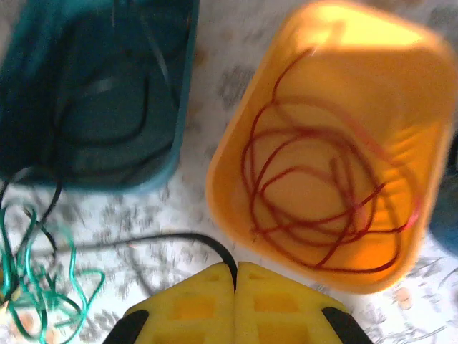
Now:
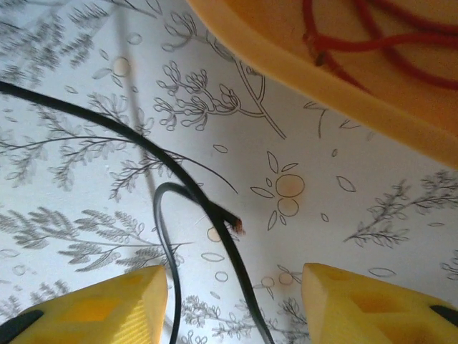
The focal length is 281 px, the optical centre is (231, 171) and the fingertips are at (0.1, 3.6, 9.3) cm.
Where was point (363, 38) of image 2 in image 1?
[275, 226]
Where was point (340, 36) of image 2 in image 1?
[267, 226]
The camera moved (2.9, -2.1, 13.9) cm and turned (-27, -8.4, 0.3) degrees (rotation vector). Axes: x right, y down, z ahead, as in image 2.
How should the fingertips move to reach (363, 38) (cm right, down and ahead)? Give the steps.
In image 1: (275, 226)
Lens distortion: small
Corrected for the turn = (275, 226) rotated by (27, 8.4, -0.3) degrees = (321, 90)
Disparity in y = 90 − 38 = 52 px
Pixels from centre = 90 − 171 = -81 px
Depth = (focal length × move down − pixels from centre × move ahead) / disparity = (281 × (-2.1) − (-81) × 13.9) / 52 = (-590.1 − (-1125.9)) / 52 = 535.8 / 52 = 10.3 cm
Right of the camera = (x − centre x) × depth / focal length = (363 − 231) × 10.3 / 281 = 4.8 cm
Down from the camera = (y − centre y) × depth / focal length = (38 − 171) × 10.3 / 281 = -4.9 cm
Offset = (right, down, depth) − fingertips = (4.8, -4.9, 10.3) − (0.1, 3.6, 9.3) = (4.7, -8.5, 1.0) cm
Between the fingers? no
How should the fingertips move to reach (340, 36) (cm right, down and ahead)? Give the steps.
In image 1: (267, 226)
Lens distortion: small
Corrected for the turn = (267, 226) rotated by (27, 8.4, -0.3) degrees = (312, 90)
Disparity in y = 90 − 36 = 54 px
Pixels from centre = 90 − 171 = -81 px
Depth = (focal length × move down − pixels from centre × move ahead) / disparity = (281 × (-2.1) − (-81) × 13.9) / 54 = (-590.1 − (-1125.9)) / 54 = 535.8 / 54 = 9.9 cm
Right of the camera ≈ 4.0 cm
Down from the camera ≈ -4.9 cm
Offset = (right, down, depth) − fingertips = (4.0, -4.9, 9.9) − (0.1, 3.6, 9.3) = (3.9, -8.5, 0.6) cm
Between the fingers? no
